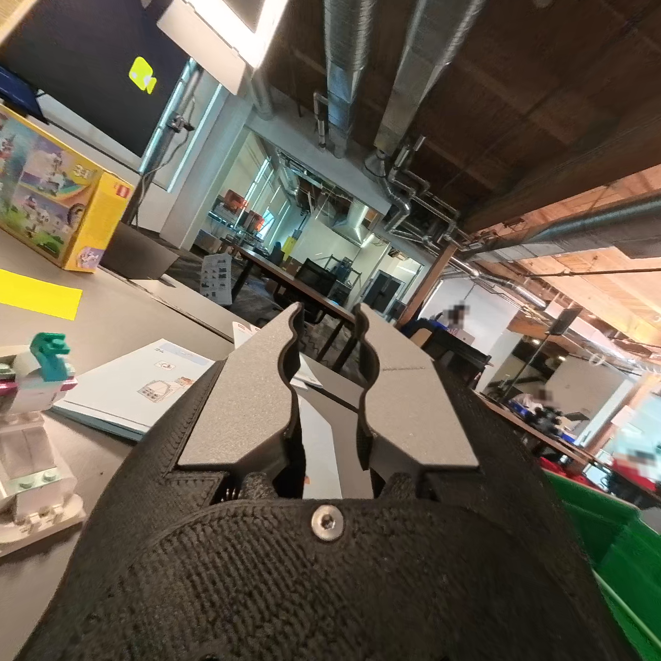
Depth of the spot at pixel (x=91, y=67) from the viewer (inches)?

54.8 in

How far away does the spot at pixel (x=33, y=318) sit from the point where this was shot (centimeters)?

25.3 cm

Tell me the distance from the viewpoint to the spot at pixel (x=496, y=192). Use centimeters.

385.5 cm

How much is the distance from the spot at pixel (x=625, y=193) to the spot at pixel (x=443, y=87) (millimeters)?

2174 mm

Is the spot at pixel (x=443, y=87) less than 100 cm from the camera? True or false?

False

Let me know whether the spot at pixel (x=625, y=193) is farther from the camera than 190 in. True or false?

False

